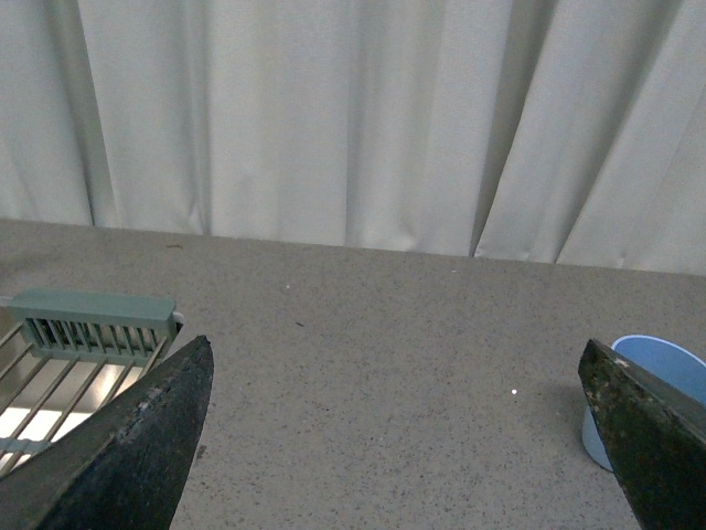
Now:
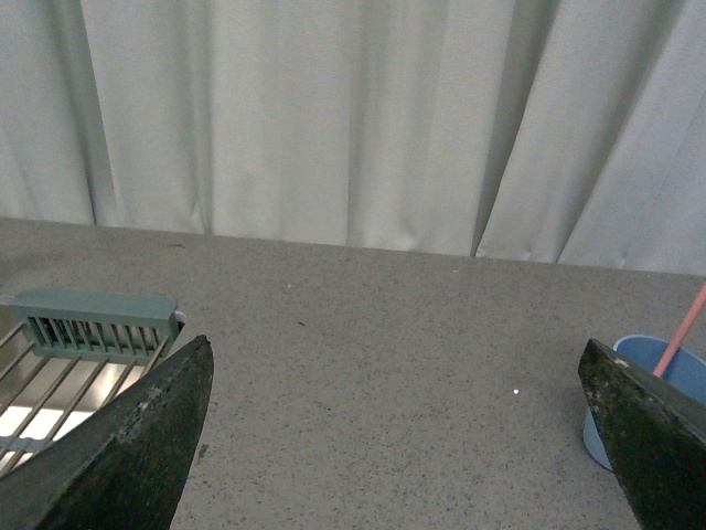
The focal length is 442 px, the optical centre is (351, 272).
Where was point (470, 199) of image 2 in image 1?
[468, 199]
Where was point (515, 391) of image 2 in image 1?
[513, 391]
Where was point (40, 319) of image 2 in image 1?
[38, 320]
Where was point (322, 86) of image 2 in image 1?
[320, 87]
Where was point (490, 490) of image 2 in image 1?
[488, 491]
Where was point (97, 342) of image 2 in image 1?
[95, 343]
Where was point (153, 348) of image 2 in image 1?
[152, 349]
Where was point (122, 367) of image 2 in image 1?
[121, 367]
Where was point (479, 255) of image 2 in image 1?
[477, 255]
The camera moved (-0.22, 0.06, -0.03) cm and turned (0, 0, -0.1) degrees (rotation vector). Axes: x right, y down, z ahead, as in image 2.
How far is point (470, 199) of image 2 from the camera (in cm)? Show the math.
In image 1: (468, 199)
Lens distortion: small
Corrected for the turn = (468, 199) rotated by (0, 0, 0.1) degrees = (468, 199)
Shift in x = 468 - 470 = -2 px, too small to triangulate
Depth ≈ 59.8 cm
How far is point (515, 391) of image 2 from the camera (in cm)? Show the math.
In image 1: (513, 391)
Lens distortion: small
Corrected for the turn = (513, 391) rotated by (0, 0, 0.1) degrees = (513, 391)
Shift in x = 513 - 515 = -2 px, too small to triangulate
Depth ≈ 45.0 cm
